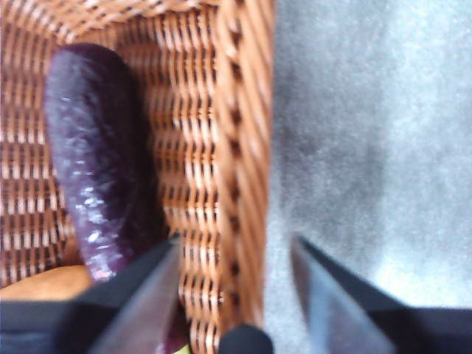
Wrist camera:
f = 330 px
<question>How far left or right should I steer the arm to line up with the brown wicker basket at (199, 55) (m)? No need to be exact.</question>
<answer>0.02 meters to the left</answer>
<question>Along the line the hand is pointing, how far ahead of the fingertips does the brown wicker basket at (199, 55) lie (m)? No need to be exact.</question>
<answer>0.04 meters</answer>
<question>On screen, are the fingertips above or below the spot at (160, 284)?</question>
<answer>above</answer>
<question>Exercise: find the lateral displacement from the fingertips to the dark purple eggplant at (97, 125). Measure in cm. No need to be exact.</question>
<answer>6 centimeters to the left</answer>
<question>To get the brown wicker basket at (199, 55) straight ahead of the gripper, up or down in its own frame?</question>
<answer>up</answer>
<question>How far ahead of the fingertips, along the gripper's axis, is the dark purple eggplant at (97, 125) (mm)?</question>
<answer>23 millimeters</answer>
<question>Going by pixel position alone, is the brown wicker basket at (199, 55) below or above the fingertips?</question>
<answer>above</answer>
